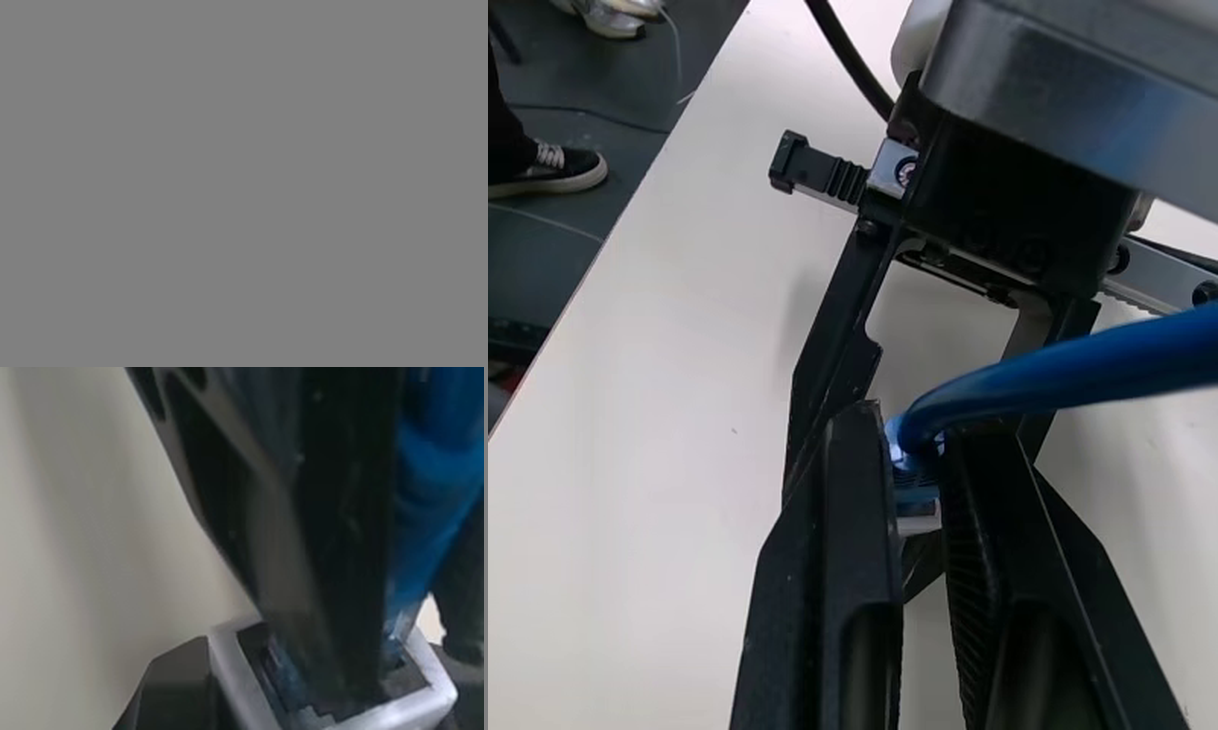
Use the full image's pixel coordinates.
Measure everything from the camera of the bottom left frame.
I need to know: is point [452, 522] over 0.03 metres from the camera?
yes
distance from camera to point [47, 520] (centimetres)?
11.9 centimetres
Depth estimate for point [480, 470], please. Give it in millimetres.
57 millimetres
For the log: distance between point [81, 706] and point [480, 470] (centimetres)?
6.9 centimetres
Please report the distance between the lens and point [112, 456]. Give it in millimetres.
125 millimetres
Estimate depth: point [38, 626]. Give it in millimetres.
111 millimetres
